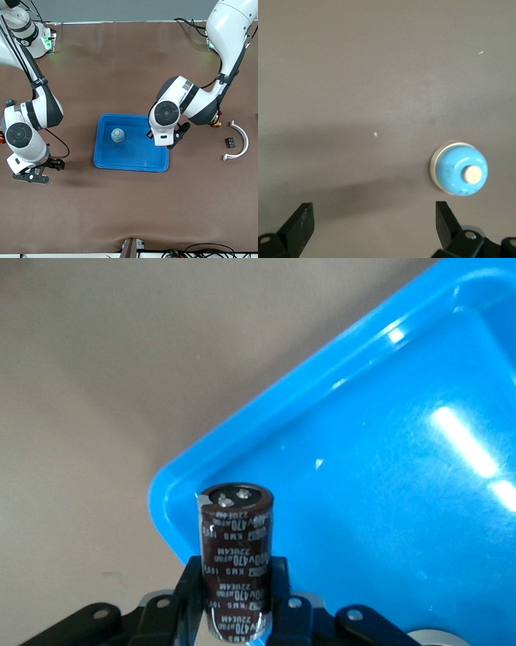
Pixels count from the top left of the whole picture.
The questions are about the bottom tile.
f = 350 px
the dark brown electrolytic capacitor near (235, 553) camera depth	13 centimeters.
the surface at (514, 518) camera depth	21 centimeters.
the surface at (218, 437) camera depth	21 centimeters.
the surface at (158, 290) camera depth	23 centimeters.
the surface at (62, 303) camera depth	25 centimeters.
the surface at (225, 484) camera depth	14 centimeters.
